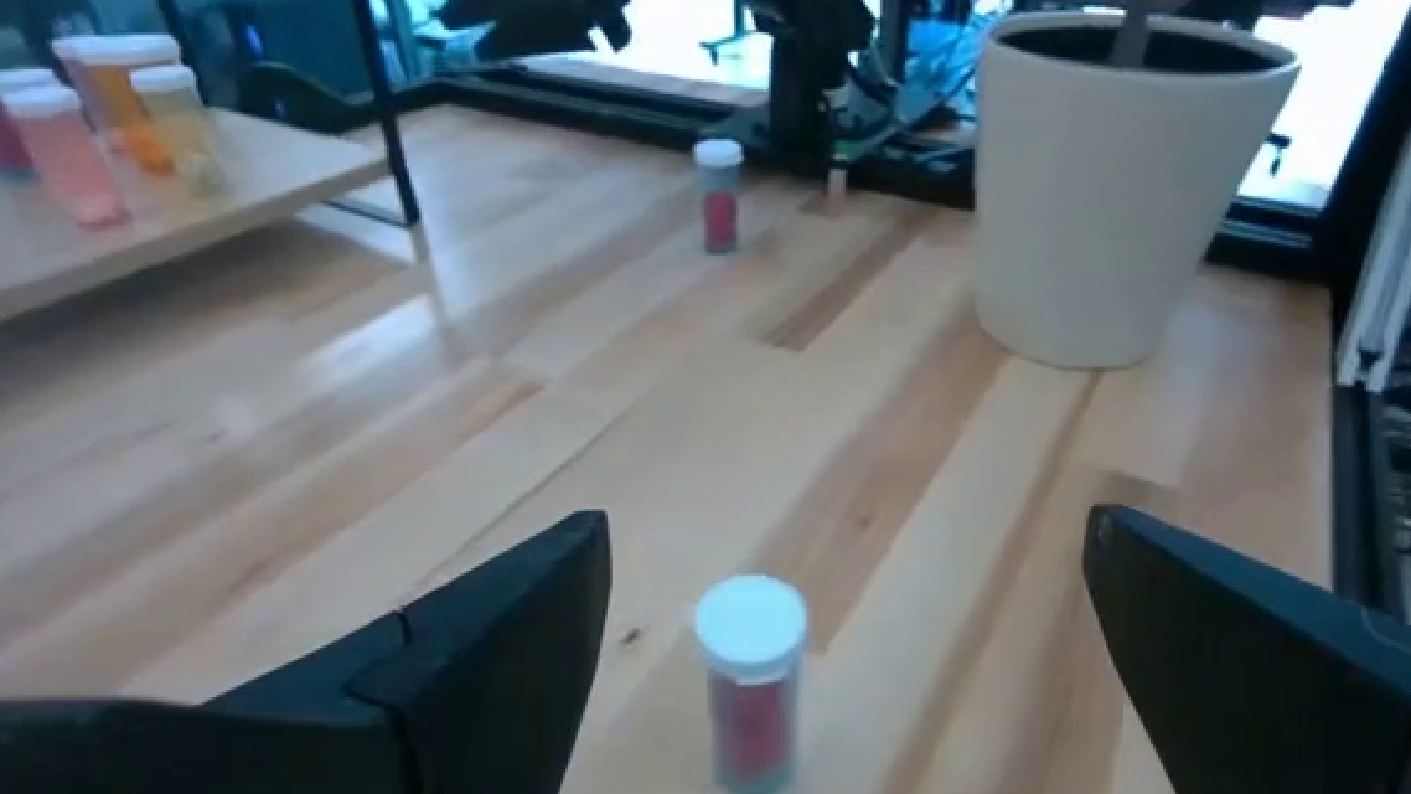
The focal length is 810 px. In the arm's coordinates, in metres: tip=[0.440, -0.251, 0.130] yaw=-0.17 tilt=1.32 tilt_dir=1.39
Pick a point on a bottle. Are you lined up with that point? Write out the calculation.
Bottle: pixel (752, 681)
Going straight down, the gripper lands: below the image
Gap right in the image ≈ -0.010 m
Gap up in the image ≈ 0.035 m
Image right, in the arm's axes = (cos(yaw), sin(yaw)) = (cos(-0.17), sin(-0.17)) = (0.986, -0.169)
Image up, in the arm's axes = (-sin(yaw), cos(yaw)) = (0.169, 0.986)
Move = gap right × image right + gap up × image up = -0.010 × (0.986, -0.169) + 0.035 × (0.169, 0.986) = (-0.004, 0.036) m
New position = tip + move = (0.440, -0.251) + (-0.004, 0.036) = (0.436, -0.215) m
Length of the move = √((-0.004)² + 0.036²) = 0.036 m
Lined up (within 0.02 m)? 0.036 ≥ 0.02, so no
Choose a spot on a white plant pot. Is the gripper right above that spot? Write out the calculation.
White plant pot: pixel (1127, 174)
Going straight down, the gripper lands: below the image
Gap right in the image ≈ 0.134 m
Gap up in the image ≈ 0.242 m
Image right, in the arm's axes = (cos(yaw), sin(yaw)) = (cos(-0.17), sin(-0.17)) = (0.986, -0.169)
Image up, in the arm's axes = (-sin(yaw), cos(yaw)) = (0.169, 0.986)
Move = gap right × image right + gap up × image up = 0.134 × (0.986, -0.169) + 0.242 × (0.169, 0.986) = (0.173, 0.216) m
New position = tip + move = (0.440, -0.251) + (0.173, 0.216) = (0.613, -0.035) m
Length of the move = √(0.173² + 0.216²) = 0.277 m
Lined up (within 0.02 m)? 0.277 ≥ 0.02, so no
